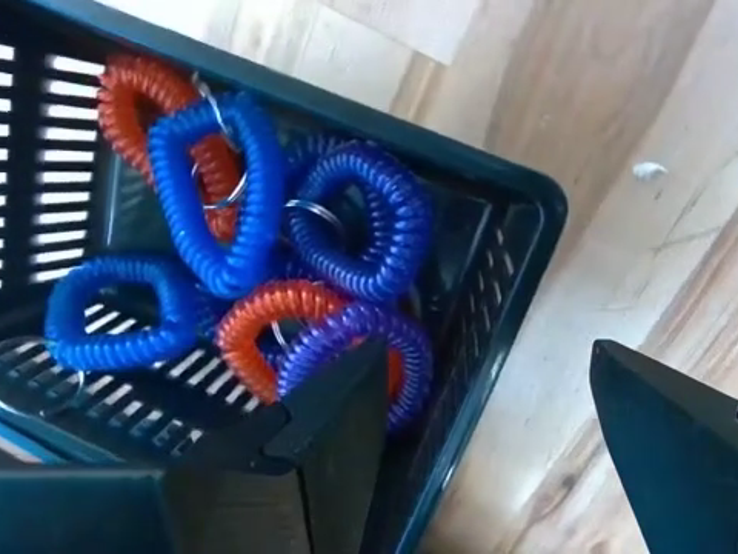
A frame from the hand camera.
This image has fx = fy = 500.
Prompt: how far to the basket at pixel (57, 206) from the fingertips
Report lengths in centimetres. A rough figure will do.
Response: 15cm

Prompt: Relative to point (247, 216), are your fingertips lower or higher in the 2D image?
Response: Lower

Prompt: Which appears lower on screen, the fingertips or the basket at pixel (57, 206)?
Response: The fingertips

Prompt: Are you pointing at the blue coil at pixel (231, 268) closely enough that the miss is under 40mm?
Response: No

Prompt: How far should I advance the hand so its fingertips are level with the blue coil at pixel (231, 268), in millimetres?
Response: 29mm

